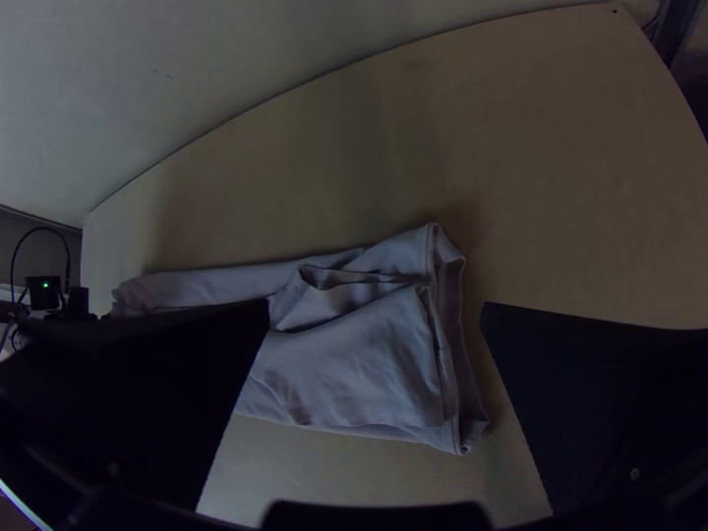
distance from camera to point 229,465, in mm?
It's roughly 399 mm from the lens.

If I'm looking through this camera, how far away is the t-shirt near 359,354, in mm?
309 mm from the camera.

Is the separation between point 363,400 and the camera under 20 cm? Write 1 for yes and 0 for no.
0

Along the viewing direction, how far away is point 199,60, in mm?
Maybe 355 mm.

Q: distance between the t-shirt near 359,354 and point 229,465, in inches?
roughly 11.5 in

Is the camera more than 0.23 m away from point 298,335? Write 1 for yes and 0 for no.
1

